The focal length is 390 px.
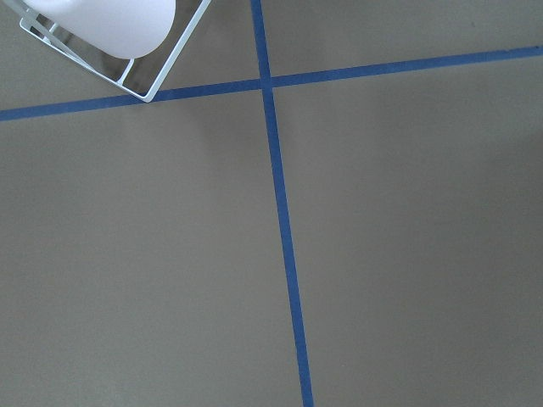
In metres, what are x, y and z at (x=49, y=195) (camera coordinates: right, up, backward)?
(-0.206, 0.010, -0.366)

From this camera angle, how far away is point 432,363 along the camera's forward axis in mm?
376

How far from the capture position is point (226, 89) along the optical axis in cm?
37.1

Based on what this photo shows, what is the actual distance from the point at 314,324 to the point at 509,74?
305 mm

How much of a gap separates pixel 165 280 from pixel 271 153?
0.155 meters

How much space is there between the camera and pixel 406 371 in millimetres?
375

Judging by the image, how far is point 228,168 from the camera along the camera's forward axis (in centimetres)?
37.1

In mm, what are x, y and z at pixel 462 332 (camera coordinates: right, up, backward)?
(183, -122, -377)

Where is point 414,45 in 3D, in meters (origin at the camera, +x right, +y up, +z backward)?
(0.136, 0.154, -0.377)

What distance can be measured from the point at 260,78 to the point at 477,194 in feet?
0.769

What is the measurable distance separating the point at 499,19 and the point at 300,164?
23.9 cm

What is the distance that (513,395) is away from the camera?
37.9cm

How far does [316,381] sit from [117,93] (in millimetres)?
329

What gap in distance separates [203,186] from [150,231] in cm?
6.4

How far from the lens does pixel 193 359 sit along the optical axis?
369mm

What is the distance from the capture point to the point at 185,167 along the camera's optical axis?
37.0 cm

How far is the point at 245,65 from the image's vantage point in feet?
1.221

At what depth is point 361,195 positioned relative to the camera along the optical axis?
14.75 inches
